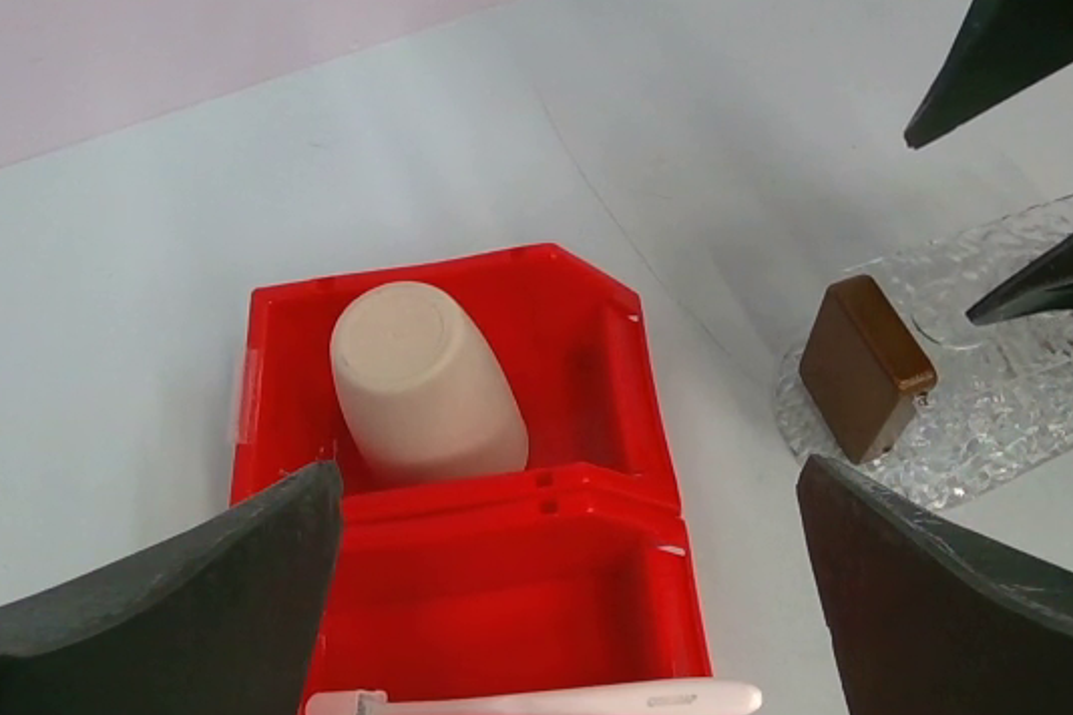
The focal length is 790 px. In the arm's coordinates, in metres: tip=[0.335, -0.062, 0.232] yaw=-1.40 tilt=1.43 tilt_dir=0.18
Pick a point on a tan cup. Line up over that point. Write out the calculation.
Tan cup: at (422, 388)
Spot straight below the gripper: (615, 673)
Error right in the picture: about -0.074 m
Error up in the picture: about 0.106 m
Picture right, in the arm's axes = (cos(yaw), sin(yaw)) = (cos(-1.40), sin(-1.40)) = (0.170, -0.985)
Picture up, in the arm's axes = (-sin(yaw), cos(yaw)) = (0.985, 0.170)
Move = error right * picture right + error up * picture up = -0.074 * (0.170, -0.985) + 0.106 * (0.985, 0.170) = (0.092, 0.091) m
Goal = tip + move = (0.335, -0.062) + (0.092, 0.091) = (0.427, 0.029) m
Length of the move = sqrt(0.092^2 + 0.091^2) = 0.129 m
Lined up before the move (within 0.02 m)? 0.129 >= 0.02, so no
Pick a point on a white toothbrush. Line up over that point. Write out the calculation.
White toothbrush: at (668, 699)
Spot straight below the gripper: (615, 673)
Error right in the picture: about 0.019 m
Error up in the picture: about -0.011 m
Picture right, in the arm's axes = (cos(yaw), sin(yaw)) = (cos(-1.40), sin(-1.40)) = (0.170, -0.985)
Picture up, in the arm's axes = (-sin(yaw), cos(yaw)) = (0.985, 0.170)
Move = error right * picture right + error up * picture up = 0.019 * (0.170, -0.985) + (-0.011) * (0.985, 0.170) = (-0.008, -0.021) m
Goal = tip + move = (0.335, -0.062) + (-0.008, -0.021) = (0.327, -0.083) m
Length of the move = sqrt((-0.008)^2 + (-0.021)^2) = 0.022 m
Lined up before the move (within 0.02 m)? 0.022 >= 0.02, so no
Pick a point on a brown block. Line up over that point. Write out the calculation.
Brown block: at (865, 368)
Spot straight below the gripper: (615, 673)
Error right in the picture: about 0.112 m
Error up in the picture: about 0.123 m
Picture right, in the arm's axes = (cos(yaw), sin(yaw)) = (cos(-1.40), sin(-1.40)) = (0.170, -0.985)
Picture up, in the arm's axes = (-sin(yaw), cos(yaw)) = (0.985, 0.170)
Move = error right * picture right + error up * picture up = 0.112 * (0.170, -0.985) + 0.123 * (0.985, 0.170) = (0.140, -0.089) m
Goal = tip + move = (0.335, -0.062) + (0.140, -0.089) = (0.475, -0.151) m
Length of the move = sqrt(0.140^2 + (-0.089)^2) = 0.166 m
Lined up before the move (within 0.02 m)? 0.166 >= 0.02, so no
